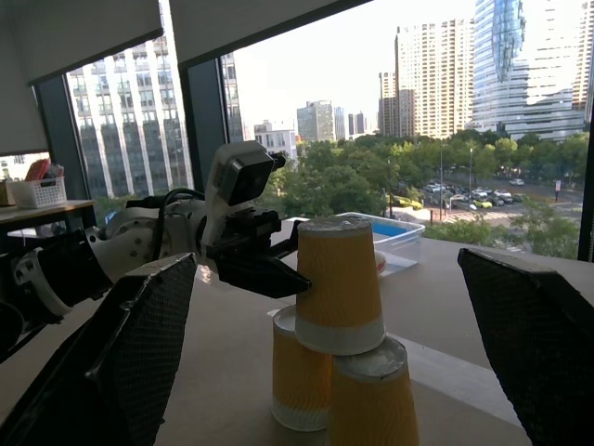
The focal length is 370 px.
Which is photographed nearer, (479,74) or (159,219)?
(159,219)

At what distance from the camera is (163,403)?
76 mm

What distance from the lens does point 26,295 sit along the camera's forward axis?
1.009ft

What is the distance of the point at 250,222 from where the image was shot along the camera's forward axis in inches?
12.26

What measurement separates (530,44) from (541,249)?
52.3 centimetres

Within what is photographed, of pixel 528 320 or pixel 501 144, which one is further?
pixel 501 144

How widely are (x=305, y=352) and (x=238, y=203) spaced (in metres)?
0.134

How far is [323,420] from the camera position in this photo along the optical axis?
0.959 ft

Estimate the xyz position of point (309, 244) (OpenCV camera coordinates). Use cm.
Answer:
(1.4, 1.4, 26.0)

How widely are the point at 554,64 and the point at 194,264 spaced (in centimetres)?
109.6

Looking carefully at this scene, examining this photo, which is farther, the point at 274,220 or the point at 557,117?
the point at 557,117

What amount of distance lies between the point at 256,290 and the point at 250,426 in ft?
0.388

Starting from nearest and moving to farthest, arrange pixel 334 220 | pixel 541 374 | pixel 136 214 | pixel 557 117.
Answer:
pixel 541 374
pixel 334 220
pixel 136 214
pixel 557 117

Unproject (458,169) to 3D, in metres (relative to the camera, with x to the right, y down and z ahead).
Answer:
(0.507, -0.166, 1.106)

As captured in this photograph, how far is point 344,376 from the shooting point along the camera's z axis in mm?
252

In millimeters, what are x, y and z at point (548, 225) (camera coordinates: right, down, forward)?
(670, 1, 946)

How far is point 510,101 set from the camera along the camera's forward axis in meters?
0.960

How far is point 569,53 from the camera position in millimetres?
852

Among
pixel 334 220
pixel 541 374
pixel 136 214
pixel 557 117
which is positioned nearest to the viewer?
pixel 541 374

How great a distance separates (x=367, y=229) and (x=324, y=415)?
0.508 feet

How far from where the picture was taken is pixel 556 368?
6.6 centimetres

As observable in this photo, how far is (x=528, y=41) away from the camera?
904 millimetres

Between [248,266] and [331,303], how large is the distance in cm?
7.1
